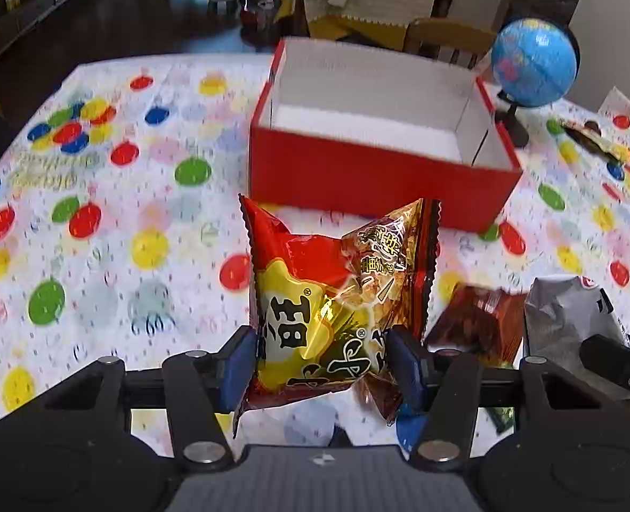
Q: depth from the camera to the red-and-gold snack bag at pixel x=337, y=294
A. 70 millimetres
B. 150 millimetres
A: B. 150 millimetres
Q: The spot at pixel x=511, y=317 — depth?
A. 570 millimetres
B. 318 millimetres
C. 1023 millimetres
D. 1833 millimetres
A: B. 318 millimetres
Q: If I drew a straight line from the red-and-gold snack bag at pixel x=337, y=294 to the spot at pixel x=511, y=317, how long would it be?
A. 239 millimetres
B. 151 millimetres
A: A. 239 millimetres
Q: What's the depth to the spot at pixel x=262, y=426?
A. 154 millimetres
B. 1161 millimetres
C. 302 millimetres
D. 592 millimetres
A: C. 302 millimetres
